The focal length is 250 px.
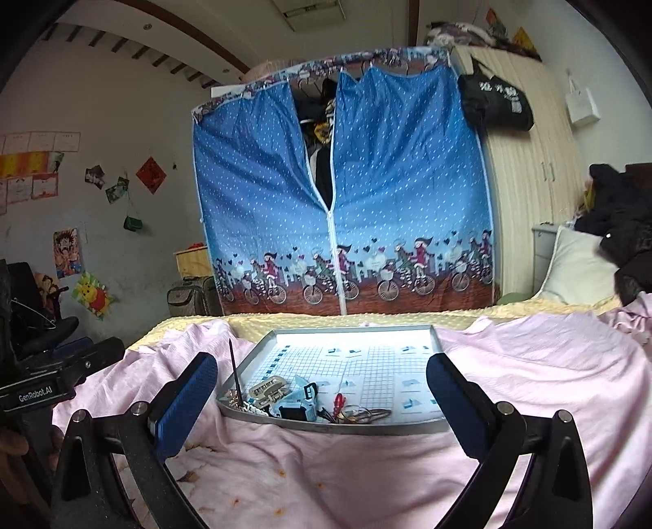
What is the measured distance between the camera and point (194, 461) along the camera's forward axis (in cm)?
21.7

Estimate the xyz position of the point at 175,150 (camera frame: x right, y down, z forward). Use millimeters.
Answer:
(-1744, -1593, 2305)

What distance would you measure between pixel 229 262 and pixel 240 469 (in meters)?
1.237

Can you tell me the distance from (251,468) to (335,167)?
1150 mm

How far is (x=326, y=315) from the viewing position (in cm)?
125.4

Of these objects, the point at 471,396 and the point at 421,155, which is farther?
the point at 421,155

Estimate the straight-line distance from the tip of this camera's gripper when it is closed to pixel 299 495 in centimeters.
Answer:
18.1

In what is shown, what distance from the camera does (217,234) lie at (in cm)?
131.1

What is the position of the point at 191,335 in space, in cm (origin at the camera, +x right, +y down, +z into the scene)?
(-31.7, 12.7, 54.0)

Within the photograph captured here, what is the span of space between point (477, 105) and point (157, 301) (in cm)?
286.2

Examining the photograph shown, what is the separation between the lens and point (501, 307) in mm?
598

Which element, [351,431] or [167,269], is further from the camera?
[167,269]

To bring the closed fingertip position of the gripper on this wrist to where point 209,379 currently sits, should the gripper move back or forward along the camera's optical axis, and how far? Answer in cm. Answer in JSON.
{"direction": "back", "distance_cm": 3.3}

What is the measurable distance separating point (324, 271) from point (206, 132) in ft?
3.662

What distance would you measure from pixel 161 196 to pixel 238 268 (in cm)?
175.7

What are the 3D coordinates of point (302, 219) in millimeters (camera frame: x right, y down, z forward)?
(-90, -300, 1152)

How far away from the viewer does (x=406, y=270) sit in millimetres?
1076

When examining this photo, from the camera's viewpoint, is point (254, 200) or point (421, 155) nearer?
point (421, 155)

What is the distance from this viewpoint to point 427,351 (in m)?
0.428

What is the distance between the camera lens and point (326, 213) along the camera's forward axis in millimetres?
1119

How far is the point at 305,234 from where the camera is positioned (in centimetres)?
116.2

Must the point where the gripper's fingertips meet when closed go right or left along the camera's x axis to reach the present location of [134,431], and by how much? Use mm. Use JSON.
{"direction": "left", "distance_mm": 58}

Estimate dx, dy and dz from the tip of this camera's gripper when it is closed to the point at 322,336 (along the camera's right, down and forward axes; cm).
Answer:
(0.1, 7.6, 39.7)

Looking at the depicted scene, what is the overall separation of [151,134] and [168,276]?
5.394ft

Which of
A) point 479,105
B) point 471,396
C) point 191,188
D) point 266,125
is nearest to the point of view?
point 471,396

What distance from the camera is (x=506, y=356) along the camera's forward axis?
0.310 meters

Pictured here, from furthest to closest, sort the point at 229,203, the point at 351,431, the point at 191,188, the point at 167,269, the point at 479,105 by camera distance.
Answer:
the point at 191,188
the point at 167,269
the point at 229,203
the point at 479,105
the point at 351,431
